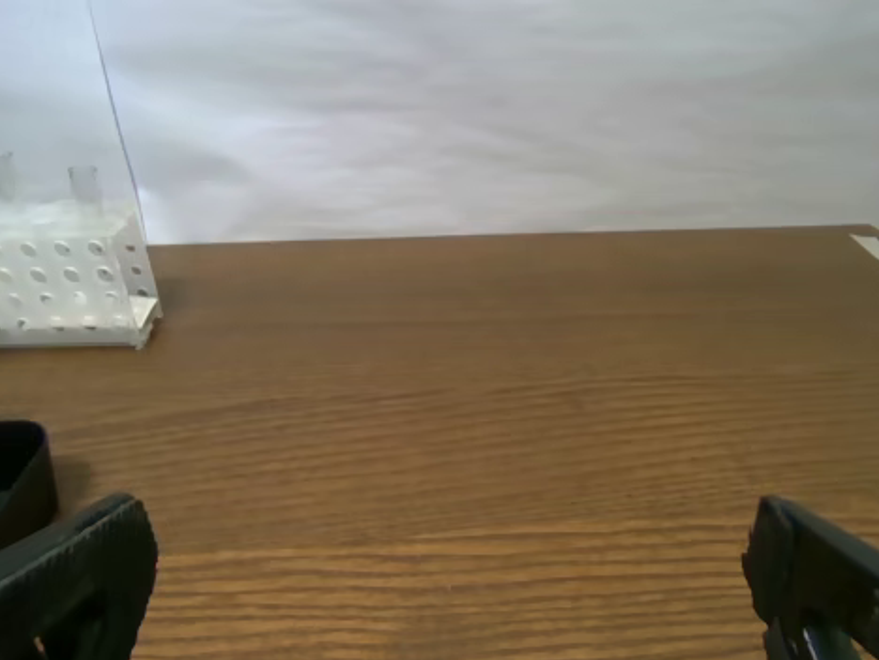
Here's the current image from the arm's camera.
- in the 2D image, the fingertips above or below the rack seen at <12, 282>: Below.
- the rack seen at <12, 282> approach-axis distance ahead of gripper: 28 centimetres.
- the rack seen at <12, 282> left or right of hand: Left.
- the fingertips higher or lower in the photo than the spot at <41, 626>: Higher.
